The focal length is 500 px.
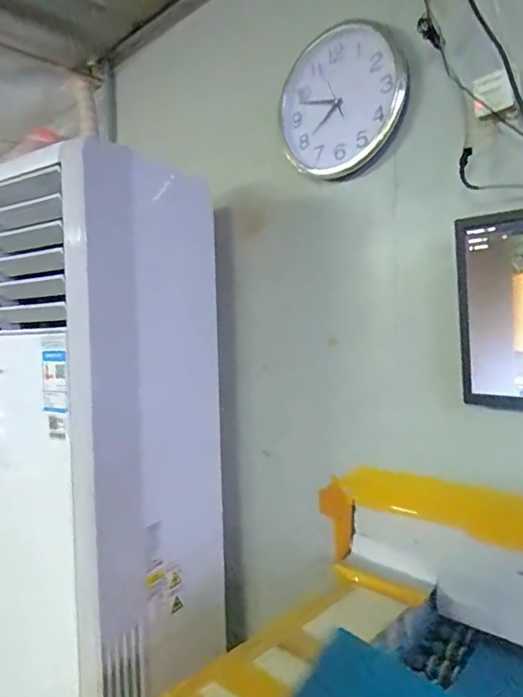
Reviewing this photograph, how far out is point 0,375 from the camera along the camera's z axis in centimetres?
97.9

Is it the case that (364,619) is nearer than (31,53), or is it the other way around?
(364,619)

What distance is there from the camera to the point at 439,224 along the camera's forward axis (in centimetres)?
91.8

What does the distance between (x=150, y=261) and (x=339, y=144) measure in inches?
17.96

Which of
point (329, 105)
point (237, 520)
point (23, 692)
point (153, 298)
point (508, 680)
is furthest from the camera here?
point (23, 692)

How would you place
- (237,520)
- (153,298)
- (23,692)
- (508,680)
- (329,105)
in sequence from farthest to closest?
(23,692) → (237,520) → (153,298) → (329,105) → (508,680)

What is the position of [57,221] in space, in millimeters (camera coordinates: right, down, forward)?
(-358, -224, 877)

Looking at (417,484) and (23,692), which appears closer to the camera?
(417,484)

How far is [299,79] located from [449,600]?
40.69 inches

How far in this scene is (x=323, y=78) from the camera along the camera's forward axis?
0.97 meters

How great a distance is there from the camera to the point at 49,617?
4.655ft

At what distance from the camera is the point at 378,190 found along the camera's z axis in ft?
3.24

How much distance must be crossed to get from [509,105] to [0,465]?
114.9 cm

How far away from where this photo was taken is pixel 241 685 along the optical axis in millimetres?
699

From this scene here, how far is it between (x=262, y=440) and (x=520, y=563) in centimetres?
60.9

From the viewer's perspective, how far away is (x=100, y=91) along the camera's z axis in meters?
1.52

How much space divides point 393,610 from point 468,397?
15.17 inches

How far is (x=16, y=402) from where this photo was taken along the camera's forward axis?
96.9 cm

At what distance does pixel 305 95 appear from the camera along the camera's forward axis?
1.00 m

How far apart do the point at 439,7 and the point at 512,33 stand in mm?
126

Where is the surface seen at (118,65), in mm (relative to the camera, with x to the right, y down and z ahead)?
(-395, -782, 1379)

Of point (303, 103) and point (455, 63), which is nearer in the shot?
point (455, 63)

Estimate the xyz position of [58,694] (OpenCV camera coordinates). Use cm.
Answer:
(-57.1, 97.4, 140.3)
